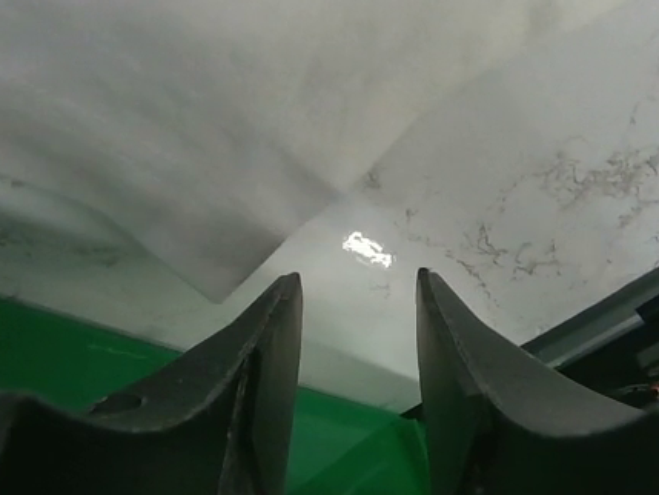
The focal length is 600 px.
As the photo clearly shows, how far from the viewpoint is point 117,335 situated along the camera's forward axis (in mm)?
180

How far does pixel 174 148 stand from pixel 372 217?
2.35 inches

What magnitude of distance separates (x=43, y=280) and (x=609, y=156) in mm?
160

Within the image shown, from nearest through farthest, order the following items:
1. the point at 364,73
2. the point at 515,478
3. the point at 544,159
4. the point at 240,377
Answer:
the point at 515,478
the point at 240,377
the point at 364,73
the point at 544,159

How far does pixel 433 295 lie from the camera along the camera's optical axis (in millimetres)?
121

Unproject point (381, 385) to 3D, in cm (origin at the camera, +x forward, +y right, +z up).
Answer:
(25.6, 2.2, -5.7)

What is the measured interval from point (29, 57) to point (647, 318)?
268mm

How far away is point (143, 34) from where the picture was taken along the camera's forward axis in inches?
4.37

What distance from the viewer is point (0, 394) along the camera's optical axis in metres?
0.036

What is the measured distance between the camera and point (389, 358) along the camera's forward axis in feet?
0.787

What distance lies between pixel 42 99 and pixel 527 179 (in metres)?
0.126

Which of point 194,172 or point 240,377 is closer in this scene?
point 240,377

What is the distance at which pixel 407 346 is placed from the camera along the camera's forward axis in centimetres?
23.6

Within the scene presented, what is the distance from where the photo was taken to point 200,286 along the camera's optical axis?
17.4cm

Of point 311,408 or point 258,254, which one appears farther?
point 311,408

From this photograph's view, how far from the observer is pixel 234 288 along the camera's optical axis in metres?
0.179

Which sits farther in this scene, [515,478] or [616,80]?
[616,80]

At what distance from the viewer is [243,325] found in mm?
108

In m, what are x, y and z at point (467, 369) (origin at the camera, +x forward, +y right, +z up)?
(0.086, 0.020, -0.017)

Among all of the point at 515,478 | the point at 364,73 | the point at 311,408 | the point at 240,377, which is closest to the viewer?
the point at 515,478

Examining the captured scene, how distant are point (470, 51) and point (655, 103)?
65 mm

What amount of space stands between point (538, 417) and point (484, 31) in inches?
3.61

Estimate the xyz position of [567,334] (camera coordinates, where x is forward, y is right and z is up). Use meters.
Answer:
(0.268, 0.107, -0.039)
